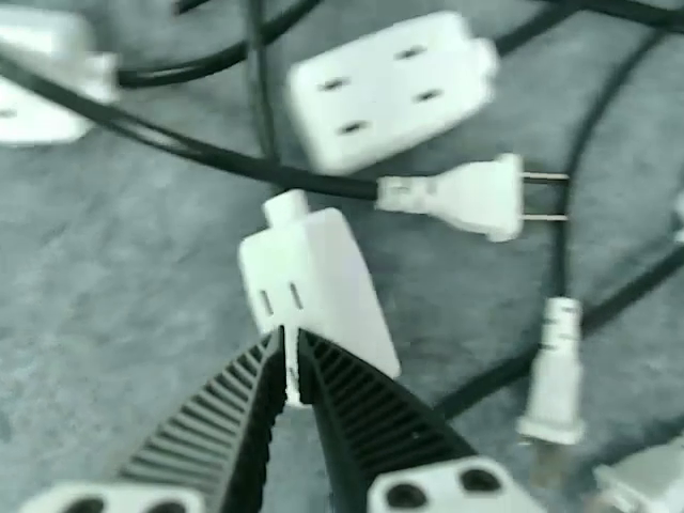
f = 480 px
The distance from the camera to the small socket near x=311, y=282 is 0.12 meters.
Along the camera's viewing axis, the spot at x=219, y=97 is 0.15 meters out.
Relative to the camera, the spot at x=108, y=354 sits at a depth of 0.15 meters.
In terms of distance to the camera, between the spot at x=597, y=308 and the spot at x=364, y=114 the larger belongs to the spot at x=597, y=308.
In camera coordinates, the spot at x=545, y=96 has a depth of 0.15 meters.
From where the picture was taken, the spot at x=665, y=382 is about 0.15 meters away.
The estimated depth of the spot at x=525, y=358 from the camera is 0.15 meters.
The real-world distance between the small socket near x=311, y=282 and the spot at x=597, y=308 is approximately 0.09 meters.
